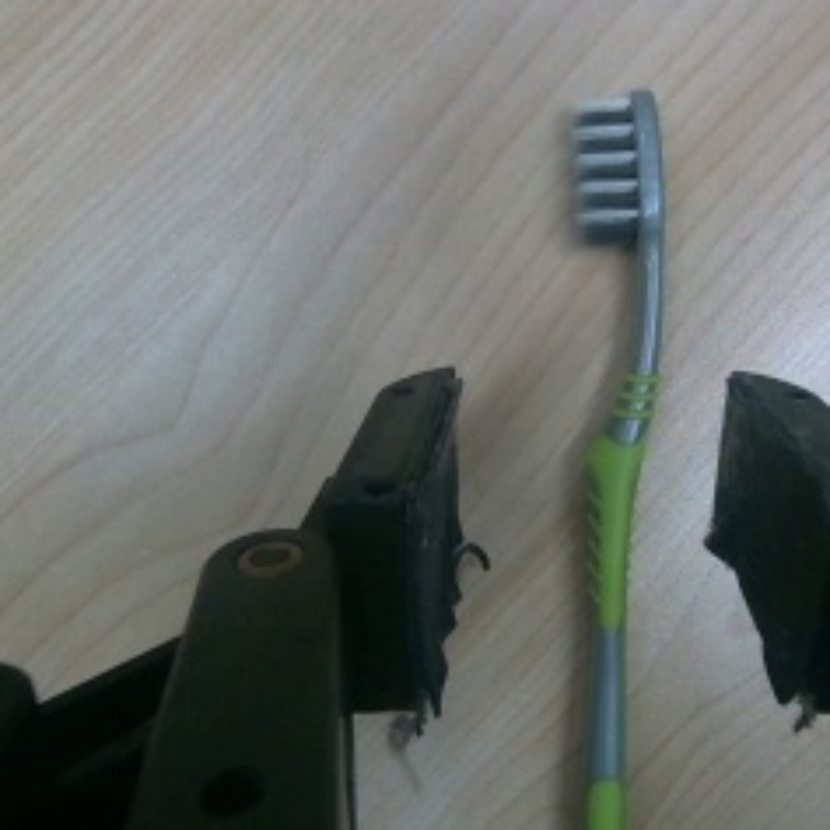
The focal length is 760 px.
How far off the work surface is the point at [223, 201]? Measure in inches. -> It's 0 in up.
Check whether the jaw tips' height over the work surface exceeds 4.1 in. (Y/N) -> N.
